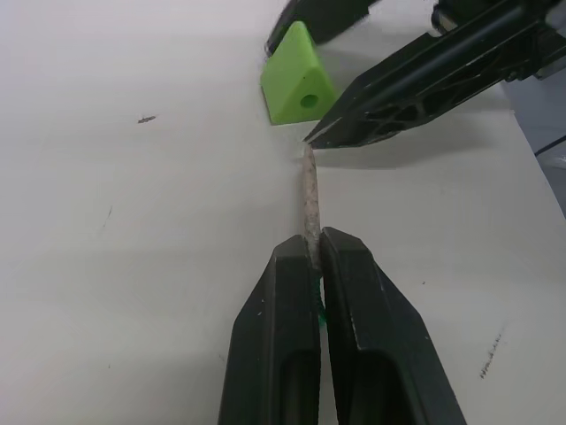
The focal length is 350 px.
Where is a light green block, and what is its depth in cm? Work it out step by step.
Position in the image: (299, 93)
Endpoints: (277, 47), (309, 119)
Span in the image = sqrt((309 - 277)^2 + (119 - 47)^2) = 79 px
Real span ≈ 3.1 cm
Distance = focal length * real span / span in the image = 350 * 3.1 / 79 = 13.7 cm
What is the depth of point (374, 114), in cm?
11.1
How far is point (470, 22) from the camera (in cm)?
10.1
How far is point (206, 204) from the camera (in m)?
0.117
